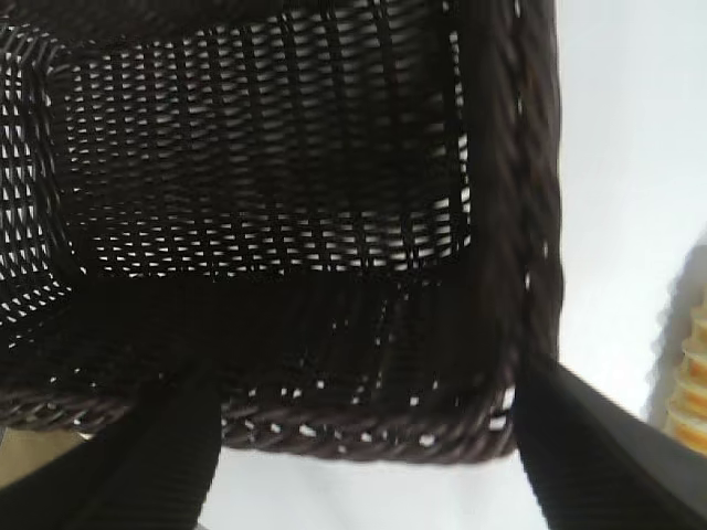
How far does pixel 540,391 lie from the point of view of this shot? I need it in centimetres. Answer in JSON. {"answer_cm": 10.7}
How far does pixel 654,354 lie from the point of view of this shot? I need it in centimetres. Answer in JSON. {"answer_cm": 30.5}
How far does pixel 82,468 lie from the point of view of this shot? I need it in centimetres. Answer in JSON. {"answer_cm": 7.8}
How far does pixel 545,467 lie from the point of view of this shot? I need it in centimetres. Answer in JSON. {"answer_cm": 10.7}
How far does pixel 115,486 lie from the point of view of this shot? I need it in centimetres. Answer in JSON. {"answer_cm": 7.4}
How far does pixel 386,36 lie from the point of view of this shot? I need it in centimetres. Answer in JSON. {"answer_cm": 24.1}
